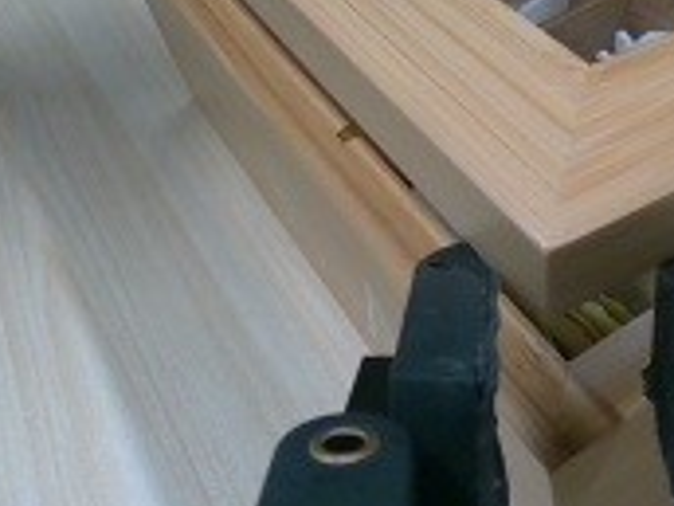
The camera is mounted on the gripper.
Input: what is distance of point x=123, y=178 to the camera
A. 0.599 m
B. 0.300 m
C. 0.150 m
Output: B
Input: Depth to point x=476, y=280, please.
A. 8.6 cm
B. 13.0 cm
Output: A
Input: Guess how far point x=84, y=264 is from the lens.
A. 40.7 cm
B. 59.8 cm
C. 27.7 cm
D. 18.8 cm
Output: C
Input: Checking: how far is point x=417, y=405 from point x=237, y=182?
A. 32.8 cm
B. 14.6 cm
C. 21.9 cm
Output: C
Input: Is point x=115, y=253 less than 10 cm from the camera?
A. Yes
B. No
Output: B
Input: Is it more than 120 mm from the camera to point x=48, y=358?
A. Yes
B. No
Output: A
